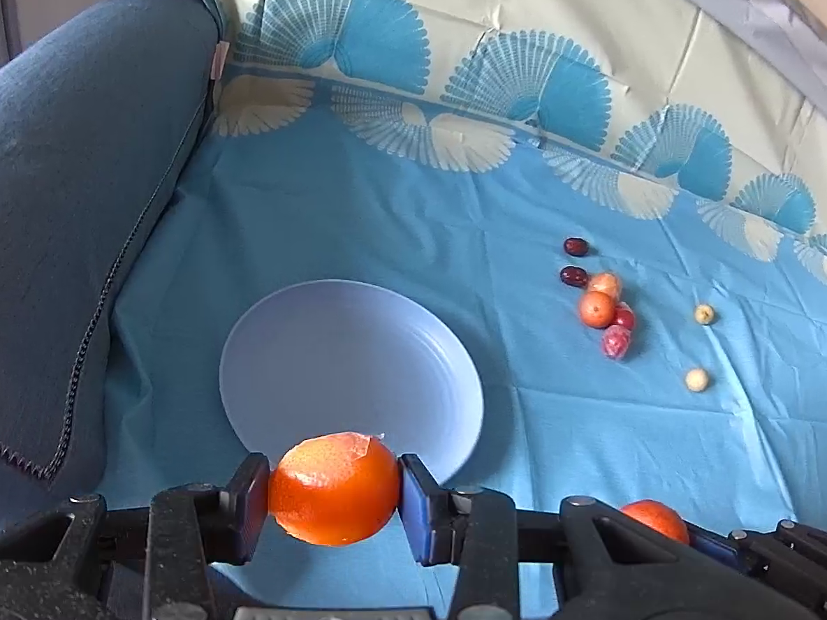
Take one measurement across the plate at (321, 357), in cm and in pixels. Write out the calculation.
Actual size ~ 19.8 cm
Edge pixels: (220, 362), (481, 390)
Size in pixels = sqrt((481 - 220)**2 + (390 - 362)**2) = 262 px
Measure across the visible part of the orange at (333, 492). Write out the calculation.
Actual size ~ 2.9 cm
Edge pixels: (333, 434), (333, 545)
Size in pixels = 545 - 434 = 111 px
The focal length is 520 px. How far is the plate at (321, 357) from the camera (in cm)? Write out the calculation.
Depth = focal length * actual size / size in pixels = 520 * 19.8 / 262 = 39.3 cm
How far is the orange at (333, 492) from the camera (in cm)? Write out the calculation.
Depth = focal length * actual size / size in pixels = 520 * 2.9 / 111 = 13.6 cm
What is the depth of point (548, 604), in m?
0.30
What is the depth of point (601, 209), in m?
0.64
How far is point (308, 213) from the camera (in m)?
0.52
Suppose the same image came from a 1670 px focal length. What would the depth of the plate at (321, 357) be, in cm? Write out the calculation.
Depth = focal length * actual size / size in pixels = 1670 * 19.8 / 262 = 126.2 cm
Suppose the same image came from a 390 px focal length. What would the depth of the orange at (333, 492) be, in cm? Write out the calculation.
Depth = focal length * actual size / size in pixels = 390 * 2.9 / 111 = 10.2 cm
